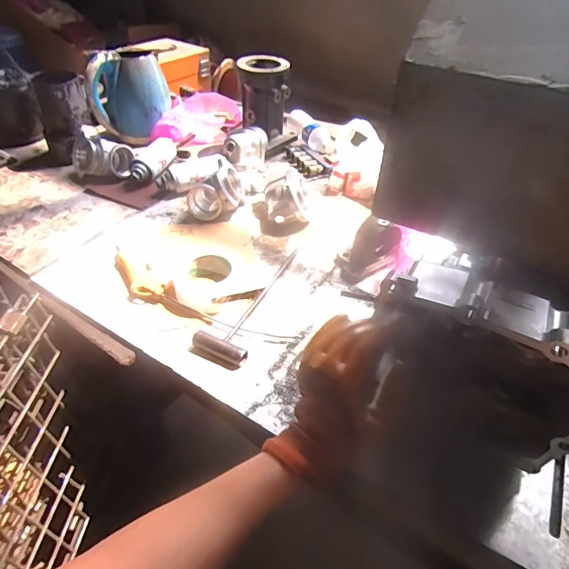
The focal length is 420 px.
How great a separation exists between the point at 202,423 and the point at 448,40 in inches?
38.44

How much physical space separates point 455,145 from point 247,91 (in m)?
0.918

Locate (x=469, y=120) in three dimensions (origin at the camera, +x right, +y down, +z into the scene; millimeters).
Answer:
(105, -93, 239)

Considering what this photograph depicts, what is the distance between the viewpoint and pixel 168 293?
2.330ft

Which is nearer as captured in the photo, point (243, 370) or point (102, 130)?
point (243, 370)

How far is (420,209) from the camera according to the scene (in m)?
0.292

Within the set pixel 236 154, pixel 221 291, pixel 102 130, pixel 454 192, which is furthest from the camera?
pixel 102 130

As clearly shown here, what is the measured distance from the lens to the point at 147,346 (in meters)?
0.628

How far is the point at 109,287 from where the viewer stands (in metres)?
0.725

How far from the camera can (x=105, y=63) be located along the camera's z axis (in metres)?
1.021

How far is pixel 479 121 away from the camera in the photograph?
23.7cm

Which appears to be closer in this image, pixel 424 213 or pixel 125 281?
pixel 424 213

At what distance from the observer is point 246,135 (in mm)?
1001

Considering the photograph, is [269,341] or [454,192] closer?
[454,192]

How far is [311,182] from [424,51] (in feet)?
2.647

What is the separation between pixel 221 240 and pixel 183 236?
0.079 metres

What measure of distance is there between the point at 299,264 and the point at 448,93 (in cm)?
56.4

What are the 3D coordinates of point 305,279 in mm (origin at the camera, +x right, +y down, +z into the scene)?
(38, -9, 759)

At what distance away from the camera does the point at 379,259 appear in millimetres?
772

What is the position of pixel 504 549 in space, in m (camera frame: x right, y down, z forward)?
(0.230, 0.278, 0.440)

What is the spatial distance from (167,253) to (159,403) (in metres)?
0.400

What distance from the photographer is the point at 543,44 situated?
22.1cm

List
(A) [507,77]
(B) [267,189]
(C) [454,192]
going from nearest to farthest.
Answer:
(A) [507,77] → (C) [454,192] → (B) [267,189]
